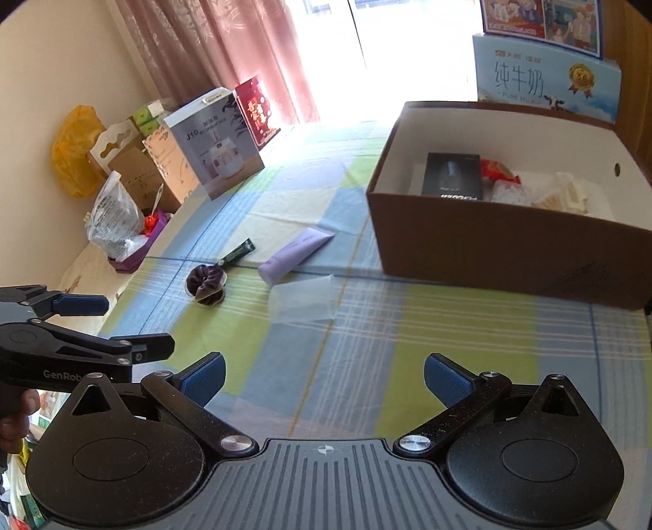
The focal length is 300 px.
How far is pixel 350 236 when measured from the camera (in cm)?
40.9

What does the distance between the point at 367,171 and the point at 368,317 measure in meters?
0.287

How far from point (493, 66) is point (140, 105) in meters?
2.118

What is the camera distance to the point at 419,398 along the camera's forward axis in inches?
10.07

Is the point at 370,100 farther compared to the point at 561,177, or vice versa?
the point at 370,100

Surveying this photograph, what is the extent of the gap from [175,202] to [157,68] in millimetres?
1085

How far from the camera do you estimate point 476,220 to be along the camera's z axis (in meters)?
0.235

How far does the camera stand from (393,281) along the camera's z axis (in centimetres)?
34.7

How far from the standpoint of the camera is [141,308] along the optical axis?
0.438 meters

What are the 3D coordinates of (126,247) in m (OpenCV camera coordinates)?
(-0.778, -0.136, 1.008)

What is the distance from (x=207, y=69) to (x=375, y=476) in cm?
183.8

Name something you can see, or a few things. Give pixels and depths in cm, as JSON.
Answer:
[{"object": "red packet", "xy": [498, 170], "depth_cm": 36.2}, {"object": "black carton", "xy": [451, 175], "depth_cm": 36.1}]

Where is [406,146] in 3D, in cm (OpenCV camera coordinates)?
(11.8, -19.7, 39.9)

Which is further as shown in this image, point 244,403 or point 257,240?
point 257,240

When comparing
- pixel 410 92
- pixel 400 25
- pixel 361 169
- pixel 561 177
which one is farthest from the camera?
pixel 410 92

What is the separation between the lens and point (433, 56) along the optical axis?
3.904ft

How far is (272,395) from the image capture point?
29.6cm

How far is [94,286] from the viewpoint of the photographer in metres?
1.072
